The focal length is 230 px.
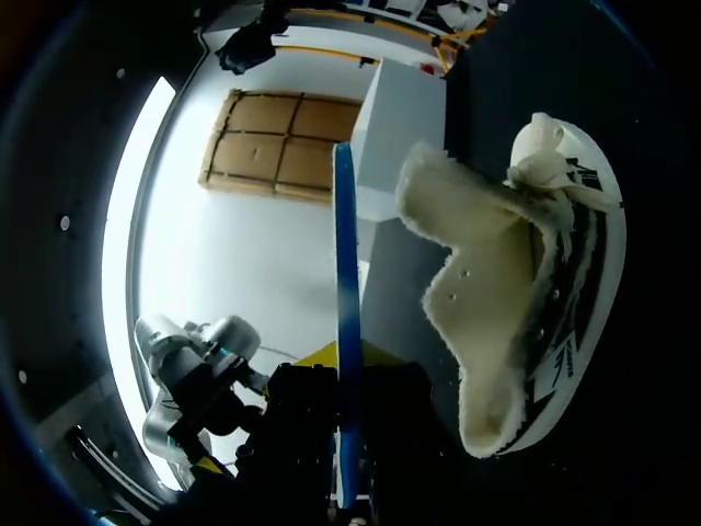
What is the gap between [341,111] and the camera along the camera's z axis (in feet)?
4.519

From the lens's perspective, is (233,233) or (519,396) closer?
(519,396)

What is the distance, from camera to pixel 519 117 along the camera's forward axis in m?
0.171

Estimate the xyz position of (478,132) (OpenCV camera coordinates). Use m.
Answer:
(0.180, -0.182, 0.256)

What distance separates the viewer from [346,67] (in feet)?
4.692

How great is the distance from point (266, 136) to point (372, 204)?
1.293 meters

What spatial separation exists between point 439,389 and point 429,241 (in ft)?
0.763

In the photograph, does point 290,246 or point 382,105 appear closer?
point 382,105

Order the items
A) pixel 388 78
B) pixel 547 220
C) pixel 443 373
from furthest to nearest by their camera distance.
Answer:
pixel 388 78, pixel 443 373, pixel 547 220

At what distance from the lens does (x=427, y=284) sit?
0.355 m

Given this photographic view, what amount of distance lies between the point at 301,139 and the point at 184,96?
135.9 cm

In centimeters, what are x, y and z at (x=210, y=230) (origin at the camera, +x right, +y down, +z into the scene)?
(-99.0, -21.0, 142.1)

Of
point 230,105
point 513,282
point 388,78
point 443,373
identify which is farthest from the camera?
point 230,105

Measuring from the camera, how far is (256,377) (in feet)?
0.724

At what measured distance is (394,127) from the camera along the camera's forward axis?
339mm

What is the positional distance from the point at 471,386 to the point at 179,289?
187.1cm

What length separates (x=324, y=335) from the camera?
1.598 m

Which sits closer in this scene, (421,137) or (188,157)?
(421,137)

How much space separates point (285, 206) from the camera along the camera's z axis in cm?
149.0

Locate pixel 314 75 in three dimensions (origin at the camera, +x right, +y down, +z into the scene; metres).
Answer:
(-0.291, -1.491, 1.415)

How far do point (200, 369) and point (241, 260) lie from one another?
140.8 centimetres

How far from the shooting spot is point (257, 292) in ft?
4.914

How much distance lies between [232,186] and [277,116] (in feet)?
1.912
